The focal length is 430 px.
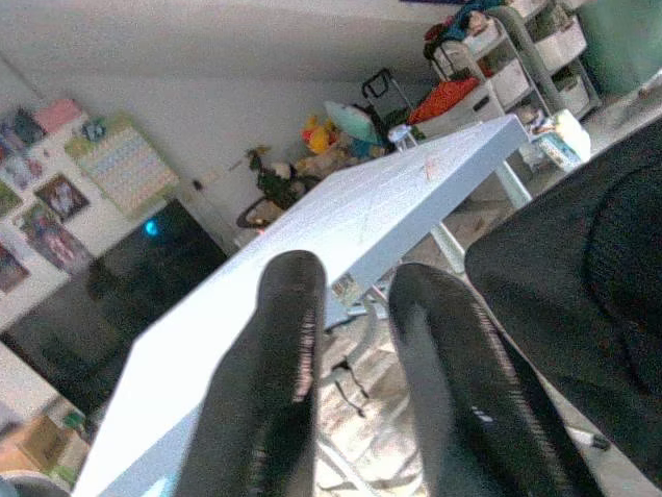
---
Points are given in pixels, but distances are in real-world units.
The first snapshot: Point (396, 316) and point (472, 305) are 20 mm apart.
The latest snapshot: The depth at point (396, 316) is 91 mm.
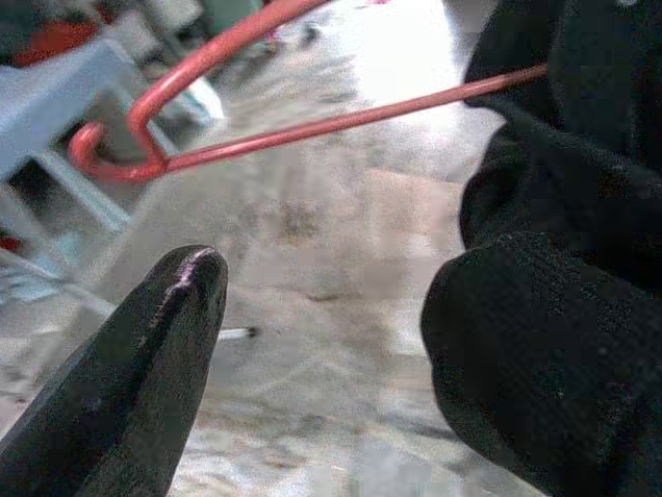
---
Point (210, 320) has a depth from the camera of 91 mm.
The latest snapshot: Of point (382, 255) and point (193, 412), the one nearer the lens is point (193, 412).
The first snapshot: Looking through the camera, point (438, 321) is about 72 mm away.
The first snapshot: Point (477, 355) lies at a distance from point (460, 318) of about 8 mm.
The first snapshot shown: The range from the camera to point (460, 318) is 71 mm.
